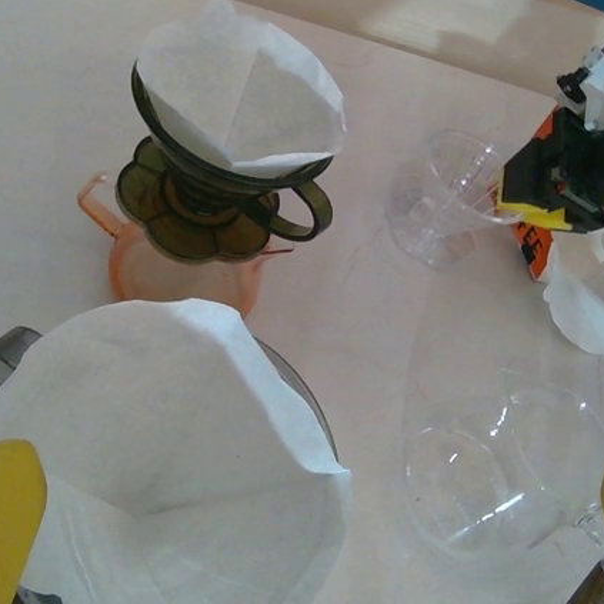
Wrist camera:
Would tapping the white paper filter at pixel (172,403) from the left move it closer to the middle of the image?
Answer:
yes
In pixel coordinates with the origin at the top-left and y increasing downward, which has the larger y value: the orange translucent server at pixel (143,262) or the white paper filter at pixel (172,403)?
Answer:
the white paper filter
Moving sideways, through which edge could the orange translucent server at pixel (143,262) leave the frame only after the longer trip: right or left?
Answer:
right
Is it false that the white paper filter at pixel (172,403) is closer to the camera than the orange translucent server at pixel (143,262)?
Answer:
no
